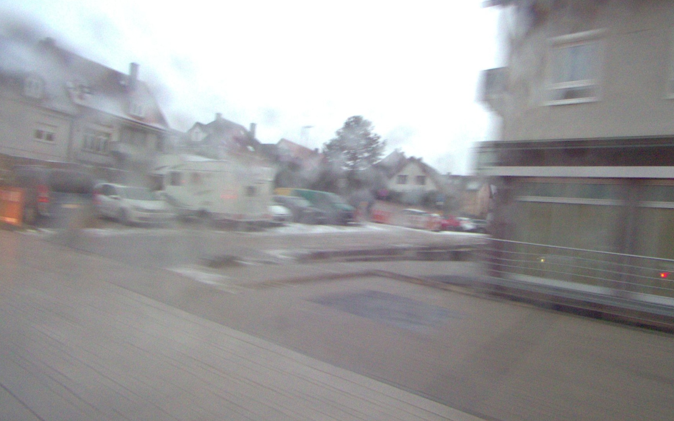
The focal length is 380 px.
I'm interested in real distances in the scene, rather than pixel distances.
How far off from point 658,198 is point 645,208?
294 mm

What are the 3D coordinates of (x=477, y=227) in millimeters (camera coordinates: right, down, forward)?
(14570, 1690, 39325)

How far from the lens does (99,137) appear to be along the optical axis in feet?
120

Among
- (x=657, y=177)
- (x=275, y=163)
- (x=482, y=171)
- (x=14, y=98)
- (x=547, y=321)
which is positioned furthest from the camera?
(x=275, y=163)

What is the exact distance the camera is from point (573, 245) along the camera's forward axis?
863cm

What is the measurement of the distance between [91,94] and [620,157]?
136 feet

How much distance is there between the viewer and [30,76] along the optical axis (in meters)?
30.6

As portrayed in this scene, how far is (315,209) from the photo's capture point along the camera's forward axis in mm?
21646

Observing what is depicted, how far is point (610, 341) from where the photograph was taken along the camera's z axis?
5695 millimetres

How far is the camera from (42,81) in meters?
31.2

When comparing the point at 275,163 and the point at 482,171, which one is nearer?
the point at 482,171

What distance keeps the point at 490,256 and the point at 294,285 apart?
205 inches

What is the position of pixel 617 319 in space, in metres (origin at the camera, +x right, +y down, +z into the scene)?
(6.03, 2.27, 7.92)

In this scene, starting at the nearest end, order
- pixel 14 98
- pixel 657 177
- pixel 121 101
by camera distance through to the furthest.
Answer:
pixel 657 177 < pixel 14 98 < pixel 121 101

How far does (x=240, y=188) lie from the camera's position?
1616cm

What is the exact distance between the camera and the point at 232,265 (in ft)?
28.0

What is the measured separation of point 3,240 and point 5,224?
44 centimetres

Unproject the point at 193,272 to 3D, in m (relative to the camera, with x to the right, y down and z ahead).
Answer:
(-2.75, 1.16, 7.48)

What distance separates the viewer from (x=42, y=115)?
31.2 metres

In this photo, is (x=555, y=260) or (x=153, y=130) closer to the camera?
(x=555, y=260)

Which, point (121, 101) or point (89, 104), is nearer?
point (89, 104)

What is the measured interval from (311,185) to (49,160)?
71.0ft

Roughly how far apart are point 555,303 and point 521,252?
197 cm
